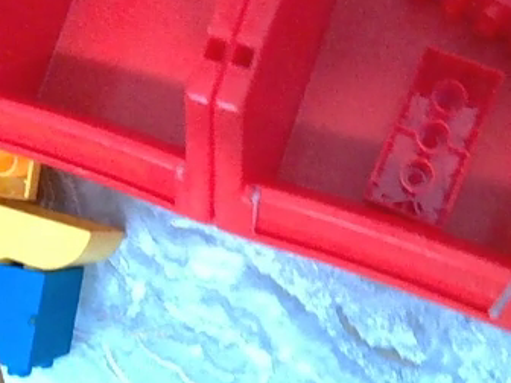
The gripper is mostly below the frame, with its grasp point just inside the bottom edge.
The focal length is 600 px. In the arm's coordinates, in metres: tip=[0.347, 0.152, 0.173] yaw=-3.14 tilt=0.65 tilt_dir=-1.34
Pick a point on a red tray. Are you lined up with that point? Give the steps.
Red tray: at (377, 248)
Where the gripper would land, going straight down: (359, 298)
Offset right in the picture ≈ 0.010 m
Offset up in the picture ≈ 0.020 m
Picture right, in the arm's axes = (cos(yaw), sin(yaw)) = (cos(-3.14), sin(-3.14)) = (-1.000, -0.002)
Picture up, in the arm's axes = (-sin(yaw), cos(yaw)) = (0.002, -1.000)
Move = offset right × picture right + offset up × picture up = 0.010 × (-1.000, -0.002) + 0.020 × (0.002, -1.000) = (-0.010, -0.020) m
New position = tip + move = (0.347, 0.152) + (-0.010, -0.020) = (0.337, 0.132) m
Length of the move = √((-0.010)² + (-0.020)²) = 0.022 m
Lined up (within 0.02 m)? 0.022 ≥ 0.02, so no
